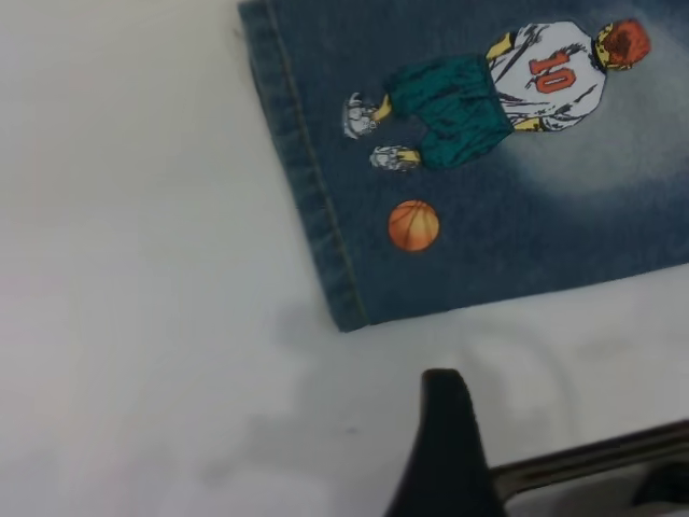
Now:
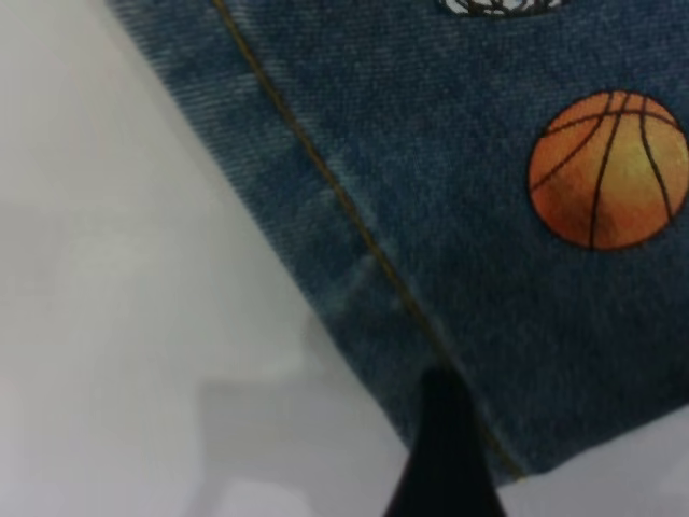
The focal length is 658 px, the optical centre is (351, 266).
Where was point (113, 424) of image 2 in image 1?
[302, 314]
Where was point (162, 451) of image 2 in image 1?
[319, 329]
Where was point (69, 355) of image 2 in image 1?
[295, 282]
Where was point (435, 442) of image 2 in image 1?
on the gripper
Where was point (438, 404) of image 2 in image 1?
on the gripper
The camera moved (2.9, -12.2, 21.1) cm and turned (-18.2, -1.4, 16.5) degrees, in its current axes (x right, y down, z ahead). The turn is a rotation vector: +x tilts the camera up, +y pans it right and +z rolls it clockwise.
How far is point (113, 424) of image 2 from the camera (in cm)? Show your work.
Same point in image 1: (302, 314)
Lens distortion: small
Corrected for the turn = (302, 314) rotated by (18.2, 1.4, -16.5) degrees = (302, 115)
Disparity in y = 115 - 424 = -309 px
Pixels from centre = 115 - 266 = -151 px
Depth = (focal length * move down - pixels from centre * move ahead) / disparity = (658 * (-12.2) - (-151) * 21.1) / (-309) = (-8027.6 - (-3186.1)) / (-309) = -4841.5 / (-309) = 15.7 cm
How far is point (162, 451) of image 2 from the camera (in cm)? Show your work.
Same point in image 1: (319, 329)
Lens distortion: small
Corrected for the turn = (319, 329) rotated by (18.2, 1.4, -16.5) degrees = (324, 125)
Disparity in y = 125 - 451 = -326 px
Pixels from centre = 125 - 266 = -141 px
Depth = (focal length * move down - pixels from centre * move ahead) / disparity = (658 * (-12.2) - (-141) * 21.1) / (-326) = (-8027.6 - (-2975.1)) / (-326) = -5052.5 / (-326) = 15.5 cm
